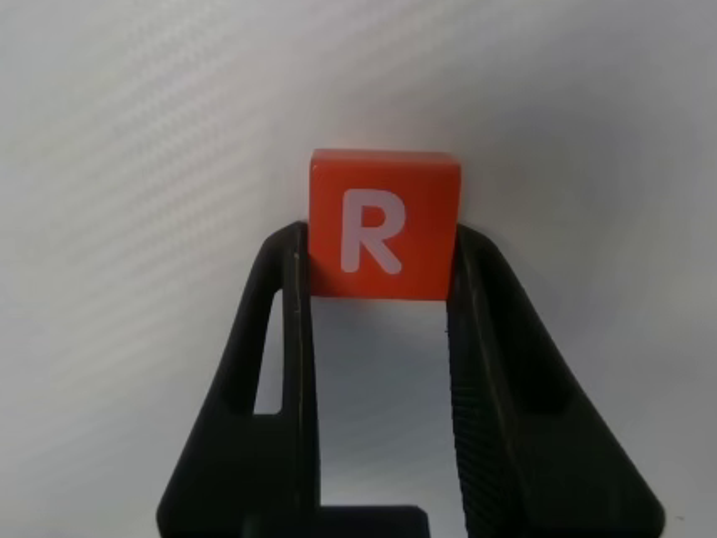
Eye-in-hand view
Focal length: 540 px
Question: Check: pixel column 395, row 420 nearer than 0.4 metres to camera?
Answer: yes

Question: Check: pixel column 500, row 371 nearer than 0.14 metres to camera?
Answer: yes

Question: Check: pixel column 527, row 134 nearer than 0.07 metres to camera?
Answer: no

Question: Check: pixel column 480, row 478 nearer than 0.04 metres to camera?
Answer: no

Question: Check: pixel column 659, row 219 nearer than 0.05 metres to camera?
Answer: no

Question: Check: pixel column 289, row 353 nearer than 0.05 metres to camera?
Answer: no

